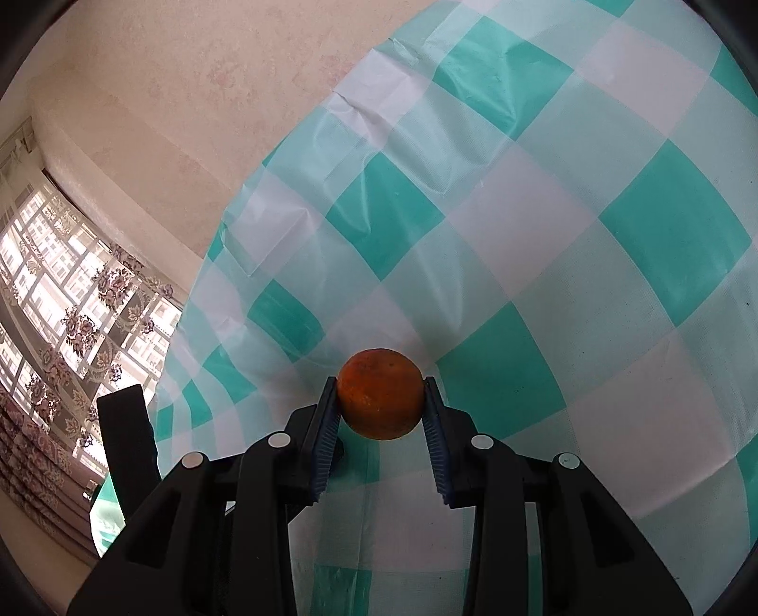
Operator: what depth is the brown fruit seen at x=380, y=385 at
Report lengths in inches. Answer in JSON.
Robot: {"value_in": 4.1}
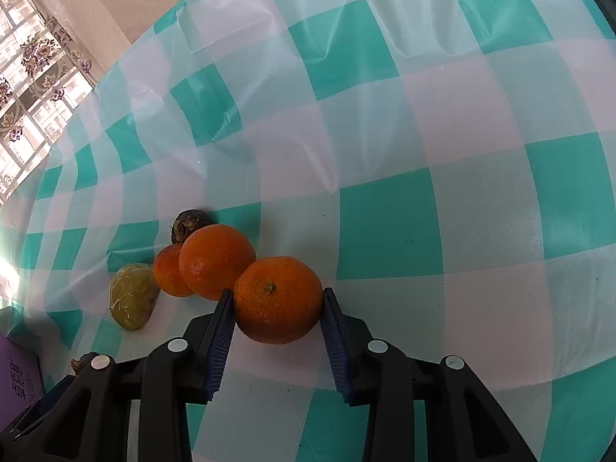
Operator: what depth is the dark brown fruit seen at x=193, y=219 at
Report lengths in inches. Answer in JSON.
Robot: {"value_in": 7.4}
